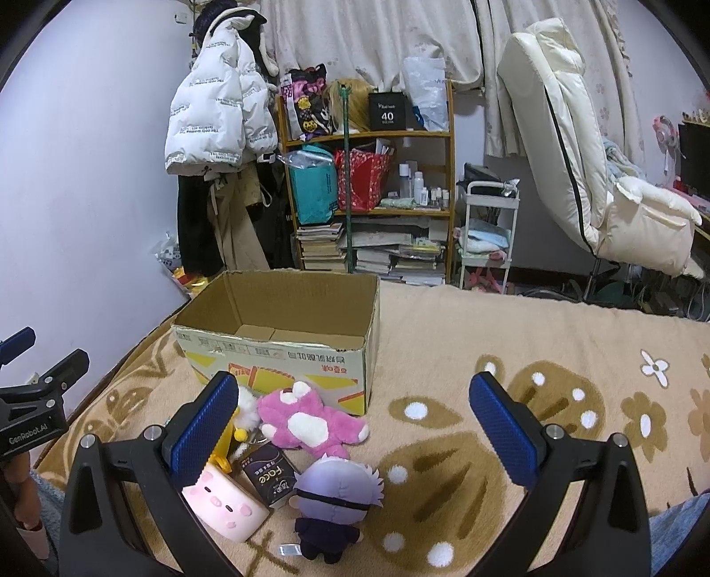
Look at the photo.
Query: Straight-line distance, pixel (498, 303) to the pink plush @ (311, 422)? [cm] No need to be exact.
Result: 40
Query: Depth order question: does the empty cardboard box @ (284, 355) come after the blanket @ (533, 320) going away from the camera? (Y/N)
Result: N.
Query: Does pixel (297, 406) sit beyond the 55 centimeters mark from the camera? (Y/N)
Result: N.
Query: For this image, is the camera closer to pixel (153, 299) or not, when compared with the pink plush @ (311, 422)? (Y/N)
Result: N.
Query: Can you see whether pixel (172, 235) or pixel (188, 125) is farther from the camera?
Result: pixel (172, 235)
